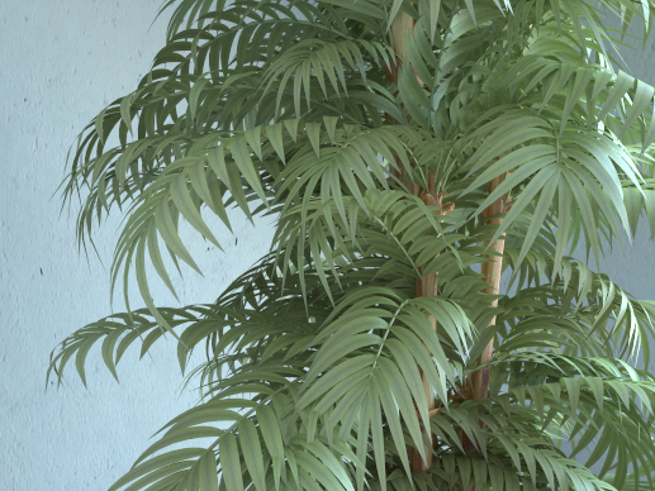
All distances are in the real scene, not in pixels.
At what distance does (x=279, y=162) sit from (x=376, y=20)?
0.29 metres

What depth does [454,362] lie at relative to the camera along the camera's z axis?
1.33 meters

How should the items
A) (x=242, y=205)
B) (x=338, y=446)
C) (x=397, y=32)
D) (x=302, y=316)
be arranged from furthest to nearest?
(x=302, y=316)
(x=397, y=32)
(x=242, y=205)
(x=338, y=446)

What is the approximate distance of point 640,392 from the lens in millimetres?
1215

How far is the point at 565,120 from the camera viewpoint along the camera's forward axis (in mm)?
1085

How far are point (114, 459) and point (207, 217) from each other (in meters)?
0.55

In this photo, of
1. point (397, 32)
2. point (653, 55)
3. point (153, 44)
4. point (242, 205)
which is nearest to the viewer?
point (242, 205)

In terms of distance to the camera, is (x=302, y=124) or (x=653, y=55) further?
(x=653, y=55)

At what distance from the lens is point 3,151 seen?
216cm

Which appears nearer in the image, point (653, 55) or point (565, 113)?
point (565, 113)

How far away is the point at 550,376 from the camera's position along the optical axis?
4.79ft

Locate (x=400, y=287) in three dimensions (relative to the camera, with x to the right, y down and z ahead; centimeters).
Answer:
(9, 5, 136)

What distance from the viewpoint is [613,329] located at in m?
1.43

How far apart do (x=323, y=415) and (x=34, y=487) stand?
1258 millimetres

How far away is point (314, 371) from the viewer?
44.3 inches

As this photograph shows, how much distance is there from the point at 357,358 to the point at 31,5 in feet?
4.49

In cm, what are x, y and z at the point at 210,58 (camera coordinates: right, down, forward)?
(-16, -25, 152)

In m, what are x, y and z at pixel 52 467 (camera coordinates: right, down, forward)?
(-0.55, 0.45, 2.22)

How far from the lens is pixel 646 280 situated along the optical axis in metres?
2.43

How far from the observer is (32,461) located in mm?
2195

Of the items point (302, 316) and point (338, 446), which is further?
point (302, 316)

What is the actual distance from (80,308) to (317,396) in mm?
1250

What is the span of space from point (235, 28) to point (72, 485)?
116cm
